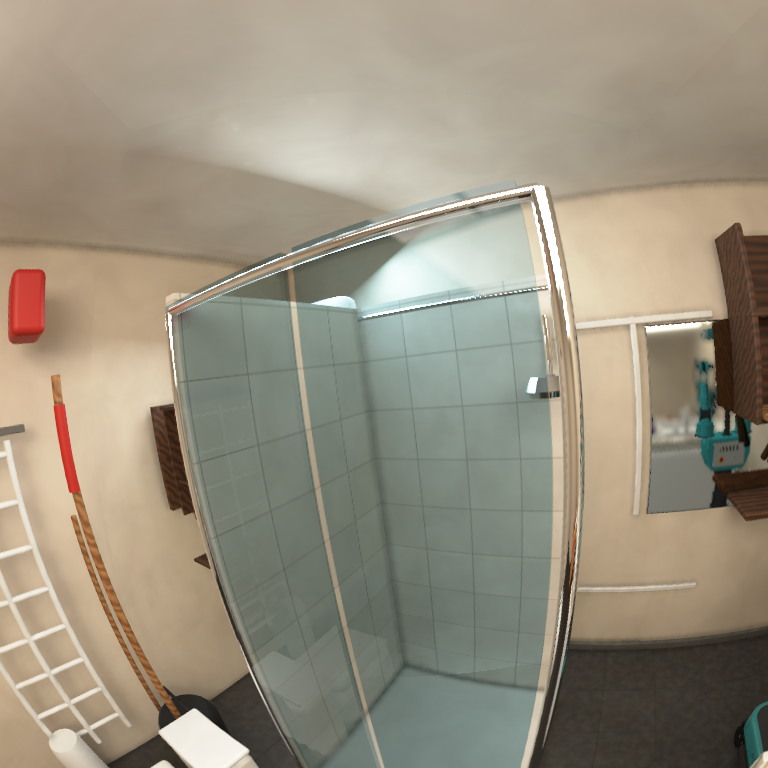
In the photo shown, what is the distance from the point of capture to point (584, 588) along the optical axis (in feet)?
5.459

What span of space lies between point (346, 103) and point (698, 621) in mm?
2955

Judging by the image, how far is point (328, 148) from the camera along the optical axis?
1061 millimetres

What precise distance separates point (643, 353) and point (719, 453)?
0.664 metres

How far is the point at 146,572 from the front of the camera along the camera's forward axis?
4.655 ft

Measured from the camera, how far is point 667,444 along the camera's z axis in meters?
1.431

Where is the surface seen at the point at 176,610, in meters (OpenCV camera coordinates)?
(-1.098, 1.198, 1.508)

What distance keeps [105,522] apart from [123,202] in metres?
1.371

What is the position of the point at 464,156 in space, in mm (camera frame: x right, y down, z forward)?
(300, -846, 1190)

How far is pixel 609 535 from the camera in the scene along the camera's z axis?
1607 mm

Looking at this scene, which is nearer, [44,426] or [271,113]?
[271,113]

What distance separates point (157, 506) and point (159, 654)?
0.836 metres

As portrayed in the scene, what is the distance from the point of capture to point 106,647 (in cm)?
110.8

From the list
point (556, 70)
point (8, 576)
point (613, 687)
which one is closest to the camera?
point (556, 70)

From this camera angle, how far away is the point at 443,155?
117.9 centimetres

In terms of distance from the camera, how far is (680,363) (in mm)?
1371

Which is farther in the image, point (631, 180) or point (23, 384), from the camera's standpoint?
point (631, 180)

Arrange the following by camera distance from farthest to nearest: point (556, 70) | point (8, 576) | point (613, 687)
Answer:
point (613, 687)
point (8, 576)
point (556, 70)

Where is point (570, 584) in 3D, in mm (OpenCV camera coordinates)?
(272, 292, 443)

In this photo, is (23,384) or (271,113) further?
(23,384)

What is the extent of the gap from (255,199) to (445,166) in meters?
0.773

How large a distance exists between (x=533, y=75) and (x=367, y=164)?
0.681 metres

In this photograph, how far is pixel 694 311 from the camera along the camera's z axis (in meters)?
1.313
